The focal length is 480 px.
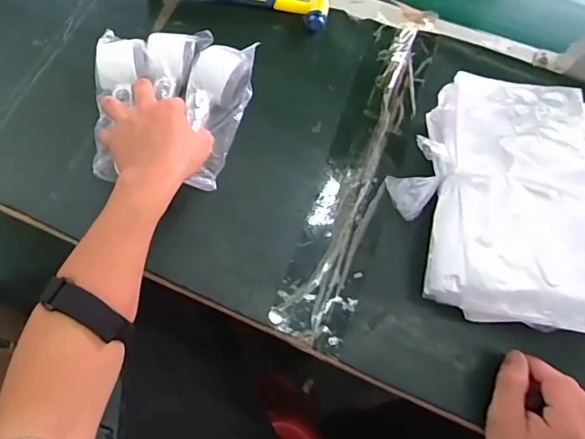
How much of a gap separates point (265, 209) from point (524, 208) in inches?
9.64

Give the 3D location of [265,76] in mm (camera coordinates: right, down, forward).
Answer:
(-34, -174, 566)

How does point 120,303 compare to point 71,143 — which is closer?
point 120,303

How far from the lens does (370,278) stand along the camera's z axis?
1.688 ft

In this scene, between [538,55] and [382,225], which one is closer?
[382,225]

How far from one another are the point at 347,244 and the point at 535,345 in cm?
18.7

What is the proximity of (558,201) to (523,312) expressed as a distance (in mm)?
115

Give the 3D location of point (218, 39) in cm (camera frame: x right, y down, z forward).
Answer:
(-9.3, -22.7, 57.1)

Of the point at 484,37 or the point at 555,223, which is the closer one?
the point at 555,223

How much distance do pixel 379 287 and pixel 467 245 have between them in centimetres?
9.1

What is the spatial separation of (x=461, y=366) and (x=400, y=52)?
35.4 cm

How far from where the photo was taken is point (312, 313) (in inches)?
19.72

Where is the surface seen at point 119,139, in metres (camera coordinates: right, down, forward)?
(-0.173, -0.079, 0.451)

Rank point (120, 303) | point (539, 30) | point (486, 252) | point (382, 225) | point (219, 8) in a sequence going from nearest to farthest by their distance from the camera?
point (120, 303) < point (486, 252) < point (382, 225) < point (219, 8) < point (539, 30)

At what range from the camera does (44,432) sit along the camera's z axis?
32.2 centimetres

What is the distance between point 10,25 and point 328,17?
0.42m

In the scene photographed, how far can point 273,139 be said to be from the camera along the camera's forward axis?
551 mm

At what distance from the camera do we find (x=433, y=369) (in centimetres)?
49.3

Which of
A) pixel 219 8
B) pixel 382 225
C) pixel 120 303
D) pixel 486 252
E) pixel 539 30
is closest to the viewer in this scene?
pixel 120 303

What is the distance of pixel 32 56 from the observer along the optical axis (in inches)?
21.51

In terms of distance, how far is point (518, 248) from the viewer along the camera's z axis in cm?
48.0

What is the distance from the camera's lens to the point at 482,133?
51.2 cm

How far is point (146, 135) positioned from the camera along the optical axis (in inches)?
17.24
